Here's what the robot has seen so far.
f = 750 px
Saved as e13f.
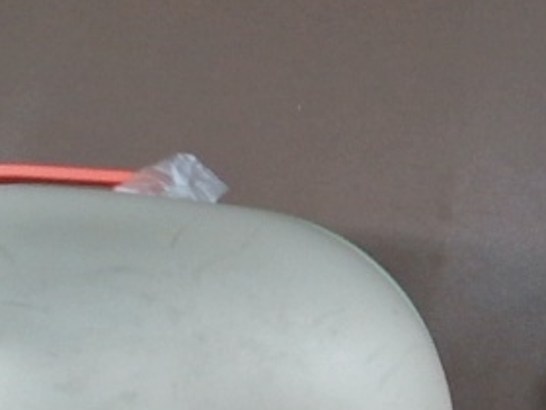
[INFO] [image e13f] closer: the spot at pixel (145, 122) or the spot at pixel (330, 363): spot at pixel (330, 363)
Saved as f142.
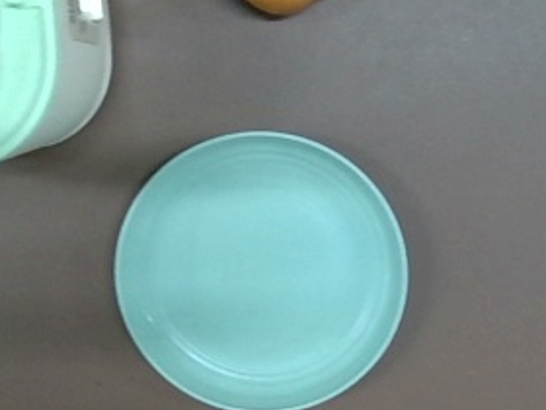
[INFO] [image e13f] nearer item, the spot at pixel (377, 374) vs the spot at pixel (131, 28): spot at pixel (377, 374)
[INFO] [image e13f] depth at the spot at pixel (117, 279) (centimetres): 17.3
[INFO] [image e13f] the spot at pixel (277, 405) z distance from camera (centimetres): 16.3
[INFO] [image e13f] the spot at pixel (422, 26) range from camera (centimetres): 35.1
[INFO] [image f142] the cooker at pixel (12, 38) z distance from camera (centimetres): 34.3
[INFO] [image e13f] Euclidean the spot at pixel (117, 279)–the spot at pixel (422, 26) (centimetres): 22.9
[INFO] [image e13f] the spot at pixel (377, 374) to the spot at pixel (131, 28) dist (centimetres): 25.4
